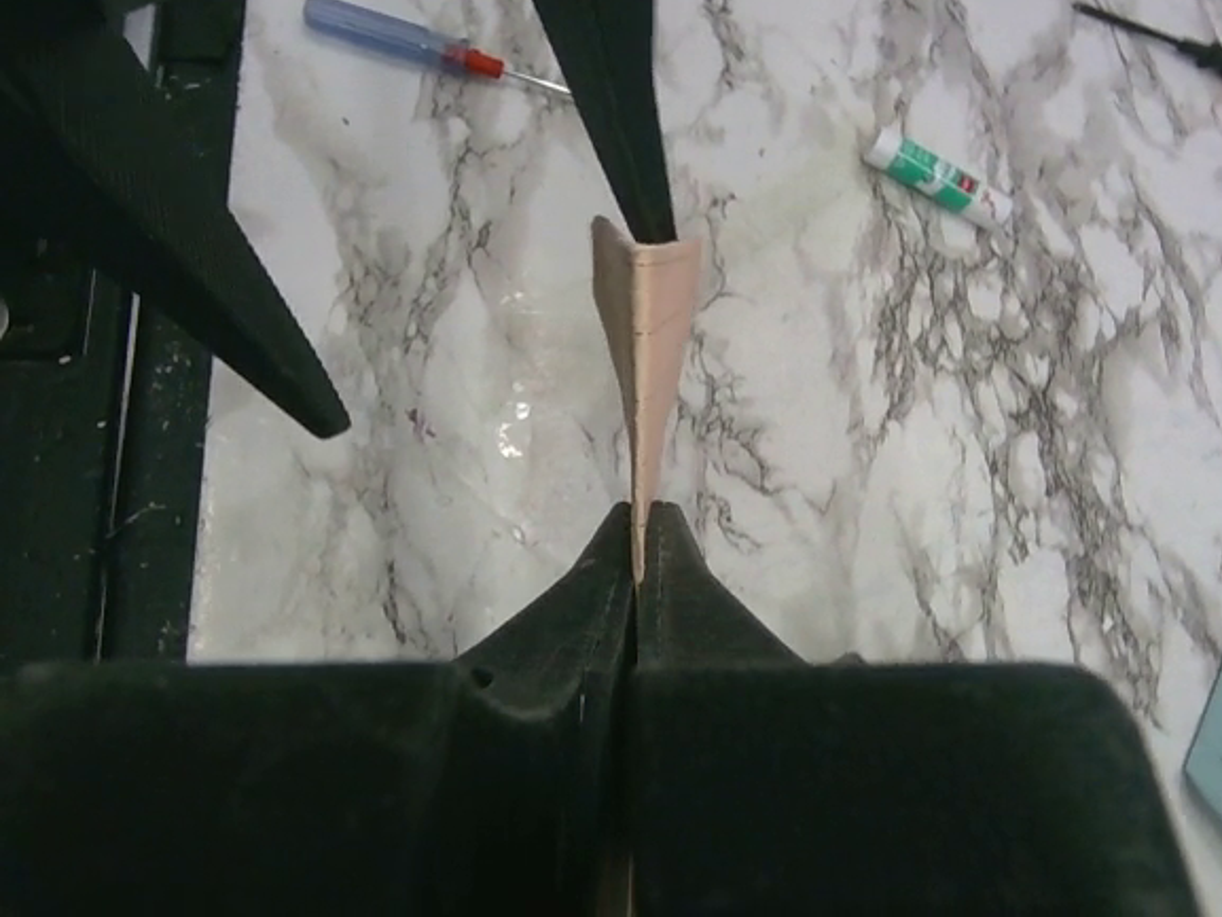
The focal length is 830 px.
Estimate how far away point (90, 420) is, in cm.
29.5
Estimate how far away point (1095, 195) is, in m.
0.486
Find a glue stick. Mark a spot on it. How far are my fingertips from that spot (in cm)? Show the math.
Where the fingertips would meet: at (651, 523), depth ~ 14.9 cm
Glue stick: at (896, 155), depth ~ 42.4 cm
Ahead = object depth - fingertip depth = 42.4 - 14.9 = 27.5 cm
Right of the fingertips ~ 11.5 cm
Down from the fingertips ~ -15.2 cm
Distance = sqrt(ahead**2 + right**2 + down**2) = sqrt(27.5**2 + 11.5**2 + (-15.2)**2) = 33.5 cm
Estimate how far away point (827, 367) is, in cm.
39.5
